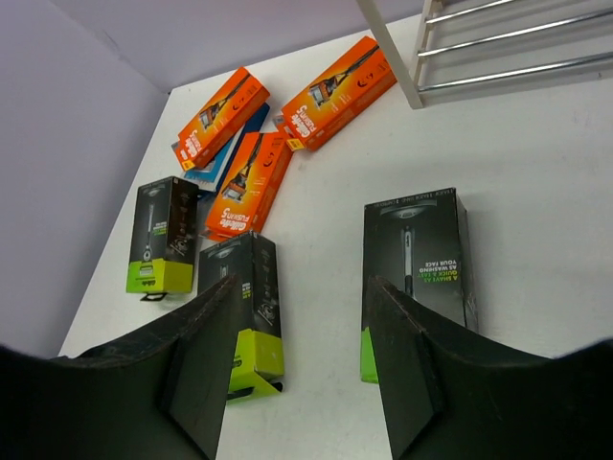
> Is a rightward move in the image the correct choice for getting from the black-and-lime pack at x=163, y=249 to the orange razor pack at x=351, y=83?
yes
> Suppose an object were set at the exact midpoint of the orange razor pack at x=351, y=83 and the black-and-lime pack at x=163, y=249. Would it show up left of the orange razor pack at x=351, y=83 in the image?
yes
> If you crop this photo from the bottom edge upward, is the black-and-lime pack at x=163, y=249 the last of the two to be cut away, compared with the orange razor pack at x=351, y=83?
no
